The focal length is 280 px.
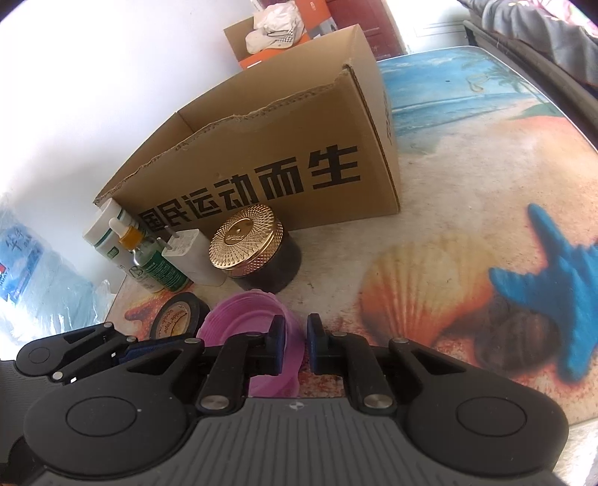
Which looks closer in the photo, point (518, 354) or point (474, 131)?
point (518, 354)

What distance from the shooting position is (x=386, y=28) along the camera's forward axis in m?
1.330

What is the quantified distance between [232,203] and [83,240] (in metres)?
0.776

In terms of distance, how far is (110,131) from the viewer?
73.8 centimetres

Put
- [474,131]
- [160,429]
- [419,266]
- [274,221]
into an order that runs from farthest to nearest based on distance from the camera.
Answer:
1. [474,131]
2. [274,221]
3. [419,266]
4. [160,429]

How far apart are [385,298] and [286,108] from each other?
0.122m

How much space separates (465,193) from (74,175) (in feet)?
3.185

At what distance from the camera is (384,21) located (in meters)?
1.294

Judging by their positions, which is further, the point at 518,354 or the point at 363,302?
the point at 363,302

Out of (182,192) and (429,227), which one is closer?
(429,227)

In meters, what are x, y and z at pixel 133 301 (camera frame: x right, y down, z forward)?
(-0.202, 0.057, 0.299)

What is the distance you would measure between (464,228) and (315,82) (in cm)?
26.2

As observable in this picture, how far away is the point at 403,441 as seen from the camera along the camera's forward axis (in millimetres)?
44

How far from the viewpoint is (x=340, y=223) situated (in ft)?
0.699

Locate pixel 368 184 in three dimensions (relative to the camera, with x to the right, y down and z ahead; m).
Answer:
(0.046, -0.046, 0.173)

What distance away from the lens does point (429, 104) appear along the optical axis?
263mm

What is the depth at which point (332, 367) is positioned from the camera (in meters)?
0.088

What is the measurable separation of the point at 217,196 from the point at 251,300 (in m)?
0.095

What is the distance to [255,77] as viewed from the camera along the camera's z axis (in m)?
0.316

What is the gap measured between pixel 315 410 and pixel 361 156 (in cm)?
14.1

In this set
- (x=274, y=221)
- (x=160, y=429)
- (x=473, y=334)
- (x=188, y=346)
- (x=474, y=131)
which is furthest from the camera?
(x=474, y=131)

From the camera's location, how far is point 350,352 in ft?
0.271

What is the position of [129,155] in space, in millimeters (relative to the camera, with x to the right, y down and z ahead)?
(-598, -353, 818)
